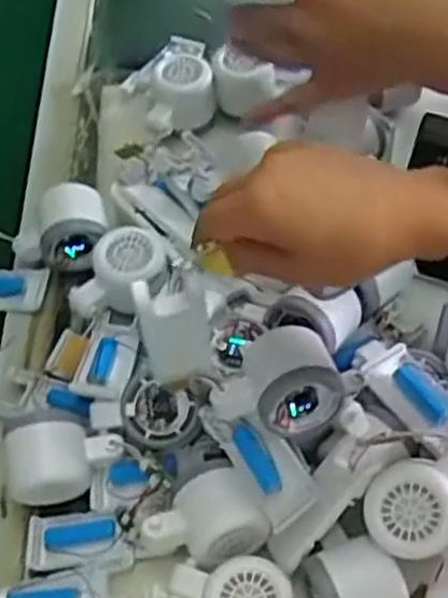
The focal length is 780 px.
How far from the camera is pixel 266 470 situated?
0.503 m

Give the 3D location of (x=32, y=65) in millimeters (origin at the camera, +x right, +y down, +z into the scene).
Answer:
(-197, -239, 851)

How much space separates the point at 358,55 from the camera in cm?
45.9

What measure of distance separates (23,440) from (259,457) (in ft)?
0.545

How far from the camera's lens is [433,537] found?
1.484ft

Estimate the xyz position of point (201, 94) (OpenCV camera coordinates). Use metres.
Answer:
(-0.019, -0.183, 0.734)

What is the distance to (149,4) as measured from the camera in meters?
0.906

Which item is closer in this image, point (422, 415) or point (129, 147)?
point (422, 415)

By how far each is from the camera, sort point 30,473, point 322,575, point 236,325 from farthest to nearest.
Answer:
point 236,325 > point 30,473 > point 322,575

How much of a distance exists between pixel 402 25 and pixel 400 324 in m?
0.260

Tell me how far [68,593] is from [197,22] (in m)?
0.620

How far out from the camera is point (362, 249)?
0.382 m

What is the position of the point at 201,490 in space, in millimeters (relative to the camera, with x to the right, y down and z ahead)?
(-15, 127, 508)

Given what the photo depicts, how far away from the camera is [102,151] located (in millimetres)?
756

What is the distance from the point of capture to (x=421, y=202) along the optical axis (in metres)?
0.373

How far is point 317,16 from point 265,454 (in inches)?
10.54

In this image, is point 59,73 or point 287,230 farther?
point 59,73

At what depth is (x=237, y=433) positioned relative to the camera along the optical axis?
519mm

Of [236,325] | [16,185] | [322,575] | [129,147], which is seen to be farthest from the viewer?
[16,185]

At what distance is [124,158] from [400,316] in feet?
0.928

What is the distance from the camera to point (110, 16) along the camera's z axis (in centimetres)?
87.7

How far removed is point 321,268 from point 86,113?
461 mm

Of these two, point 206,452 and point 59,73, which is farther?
point 59,73
